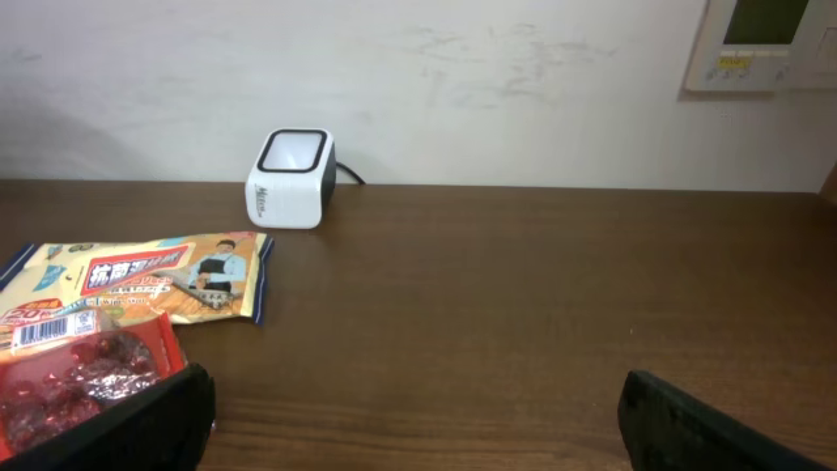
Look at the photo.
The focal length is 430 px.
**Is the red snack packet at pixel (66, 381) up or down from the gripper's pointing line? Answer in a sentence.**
In the gripper's own frame, pointing straight at the red snack packet at pixel (66, 381) requires the gripper to move down.

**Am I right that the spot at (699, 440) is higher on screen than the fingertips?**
No.

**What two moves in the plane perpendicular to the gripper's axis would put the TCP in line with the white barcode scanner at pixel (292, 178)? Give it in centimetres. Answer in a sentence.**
To line the gripper up with the white barcode scanner at pixel (292, 178) in its own frame, it should move 14.4 cm to the left and 7.3 cm down.

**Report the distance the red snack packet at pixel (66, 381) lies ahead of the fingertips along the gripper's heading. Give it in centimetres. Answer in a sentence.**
Projected onto the approach axis, the distance from the fingertips to the red snack packet at pixel (66, 381) comes to 12.1 cm.

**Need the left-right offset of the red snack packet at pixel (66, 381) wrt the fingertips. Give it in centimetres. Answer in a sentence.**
The sideways correction needed to align the end effector with the red snack packet at pixel (66, 381) is 21.1 cm to the left.

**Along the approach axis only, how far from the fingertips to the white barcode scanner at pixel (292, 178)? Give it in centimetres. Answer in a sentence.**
The remaining forward travel before the fingers are even with the white barcode scanner at pixel (292, 178) is 39.9 cm.

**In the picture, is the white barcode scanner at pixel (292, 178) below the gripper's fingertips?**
No.

